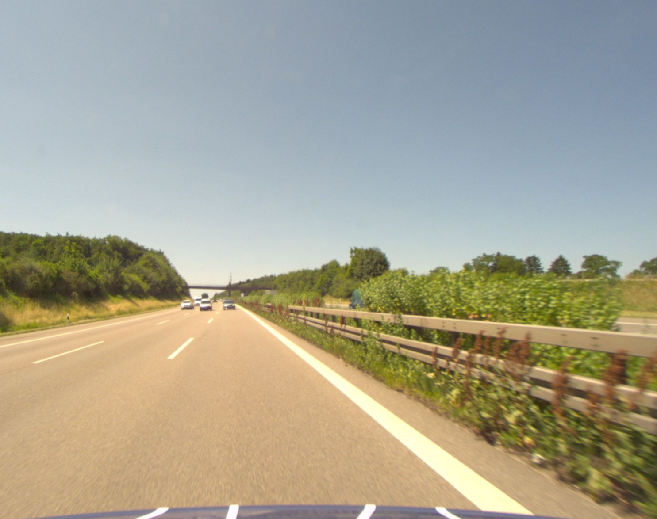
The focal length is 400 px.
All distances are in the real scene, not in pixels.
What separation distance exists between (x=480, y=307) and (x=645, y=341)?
6.04 ft

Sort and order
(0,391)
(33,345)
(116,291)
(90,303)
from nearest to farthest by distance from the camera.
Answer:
(0,391), (33,345), (90,303), (116,291)

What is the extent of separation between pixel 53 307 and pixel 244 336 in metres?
26.8

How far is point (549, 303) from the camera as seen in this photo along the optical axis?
292 inches

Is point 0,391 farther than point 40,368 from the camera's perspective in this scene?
No

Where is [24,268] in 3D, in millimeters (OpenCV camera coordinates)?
(-28343, 508, 32260)

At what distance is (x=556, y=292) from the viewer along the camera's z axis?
7646 mm

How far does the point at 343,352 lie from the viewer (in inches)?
414

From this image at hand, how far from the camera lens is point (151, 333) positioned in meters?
19.4

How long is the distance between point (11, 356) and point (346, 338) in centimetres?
1113

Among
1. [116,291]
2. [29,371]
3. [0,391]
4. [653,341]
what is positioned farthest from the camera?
[116,291]

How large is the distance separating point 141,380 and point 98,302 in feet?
157

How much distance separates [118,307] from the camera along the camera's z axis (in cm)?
4936

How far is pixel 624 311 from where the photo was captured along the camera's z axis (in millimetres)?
6590

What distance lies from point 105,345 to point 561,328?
14137 mm

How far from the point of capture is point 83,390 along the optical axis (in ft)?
22.2

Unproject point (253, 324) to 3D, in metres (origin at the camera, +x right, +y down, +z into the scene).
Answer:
(-5.11, 4.28, 25.87)

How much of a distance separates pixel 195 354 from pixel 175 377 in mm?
3775

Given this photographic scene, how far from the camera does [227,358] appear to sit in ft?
35.4

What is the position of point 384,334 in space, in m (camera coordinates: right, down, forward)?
(1.08, 1.63, 9.00)

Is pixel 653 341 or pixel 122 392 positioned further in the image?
pixel 122 392

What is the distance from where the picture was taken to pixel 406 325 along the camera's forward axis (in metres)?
8.10

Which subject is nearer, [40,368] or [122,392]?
[122,392]
